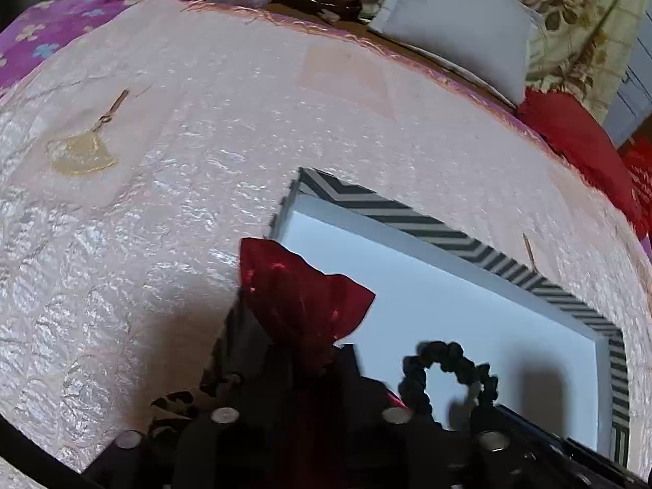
Q1. How wide must the gripper open to fit around the red satin bow @ x=306, y=309? (in centimeters)
A1. My estimate is 3.1 cm.

Q2. Sanity check: how long is the red satin bow @ x=306, y=309 really? (in centimeters)
A2. around 4.8 cm

Q3. Which has the lower depth value, the white cushion @ x=483, y=38 or the red satin bow @ x=306, y=309?
A3. The red satin bow is the nearer one.

